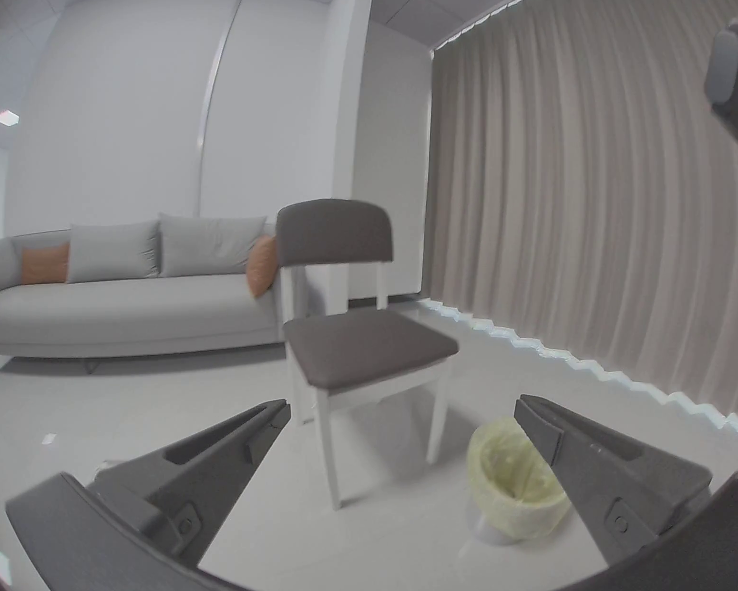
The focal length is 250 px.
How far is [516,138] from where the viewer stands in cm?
141.3

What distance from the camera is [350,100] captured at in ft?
3.83

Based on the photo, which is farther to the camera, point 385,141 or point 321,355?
point 385,141

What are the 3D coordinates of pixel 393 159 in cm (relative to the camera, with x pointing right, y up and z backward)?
(21.0, 129.1, -214.6)

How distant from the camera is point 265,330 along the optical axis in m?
1.22

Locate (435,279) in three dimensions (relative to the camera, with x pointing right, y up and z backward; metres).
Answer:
(0.658, 0.154, -2.367)

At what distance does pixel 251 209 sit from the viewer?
67.34 inches

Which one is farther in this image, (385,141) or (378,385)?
(385,141)

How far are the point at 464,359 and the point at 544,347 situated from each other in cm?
61.4

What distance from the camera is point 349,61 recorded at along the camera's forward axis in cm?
109.1

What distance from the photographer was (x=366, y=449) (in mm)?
764

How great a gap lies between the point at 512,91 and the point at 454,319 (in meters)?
1.95

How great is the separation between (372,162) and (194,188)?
1.49 meters

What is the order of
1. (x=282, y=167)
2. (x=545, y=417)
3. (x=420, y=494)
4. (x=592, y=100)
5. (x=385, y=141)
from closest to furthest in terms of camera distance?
1. (x=545, y=417)
2. (x=420, y=494)
3. (x=592, y=100)
4. (x=282, y=167)
5. (x=385, y=141)

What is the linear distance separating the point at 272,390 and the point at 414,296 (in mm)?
1831

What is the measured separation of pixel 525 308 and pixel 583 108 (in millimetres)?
1426

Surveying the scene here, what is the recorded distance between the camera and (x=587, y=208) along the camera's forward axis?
3.586 feet

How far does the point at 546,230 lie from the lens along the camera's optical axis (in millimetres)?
1345

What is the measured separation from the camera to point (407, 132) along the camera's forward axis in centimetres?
214.4

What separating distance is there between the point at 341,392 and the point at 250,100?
2.13m

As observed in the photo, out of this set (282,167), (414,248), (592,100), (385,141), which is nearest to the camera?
(592,100)

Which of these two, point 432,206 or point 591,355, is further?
point 432,206

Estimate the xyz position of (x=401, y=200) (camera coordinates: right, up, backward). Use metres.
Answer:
(0.308, 0.921, -2.276)
